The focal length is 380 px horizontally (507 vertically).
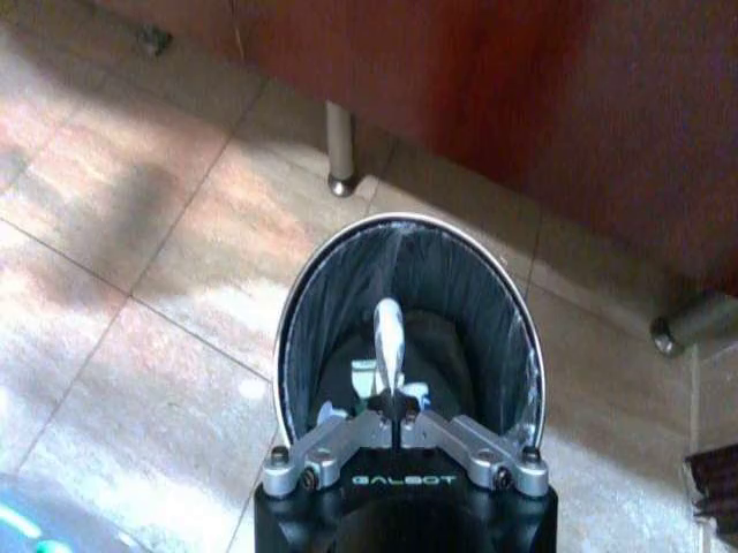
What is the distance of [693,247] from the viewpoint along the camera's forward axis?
1.455 feet

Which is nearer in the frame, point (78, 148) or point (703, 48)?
point (703, 48)

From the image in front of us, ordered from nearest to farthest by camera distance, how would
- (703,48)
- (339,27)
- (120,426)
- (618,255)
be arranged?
(703,48)
(339,27)
(120,426)
(618,255)

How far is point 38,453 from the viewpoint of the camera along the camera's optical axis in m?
0.534

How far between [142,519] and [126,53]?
2.468ft

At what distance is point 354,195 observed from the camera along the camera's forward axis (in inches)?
28.71

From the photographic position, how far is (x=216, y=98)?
2.629 ft

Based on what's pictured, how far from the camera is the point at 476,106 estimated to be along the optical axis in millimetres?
445

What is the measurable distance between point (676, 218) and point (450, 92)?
0.283 metres

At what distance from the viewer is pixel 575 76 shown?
0.376 meters

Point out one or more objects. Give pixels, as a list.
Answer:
- slim white tube (389, 340)
- trash bin (318, 307)

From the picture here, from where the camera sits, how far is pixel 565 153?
436 mm

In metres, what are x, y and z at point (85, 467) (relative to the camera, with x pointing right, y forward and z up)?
(-0.406, 0.530, -0.194)

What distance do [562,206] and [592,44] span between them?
17.0cm

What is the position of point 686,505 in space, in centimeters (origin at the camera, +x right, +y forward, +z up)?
(46.8, 55.0, -24.5)

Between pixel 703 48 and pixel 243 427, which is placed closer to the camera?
pixel 703 48

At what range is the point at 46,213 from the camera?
0.677 metres

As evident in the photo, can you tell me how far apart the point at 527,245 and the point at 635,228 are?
0.244 m
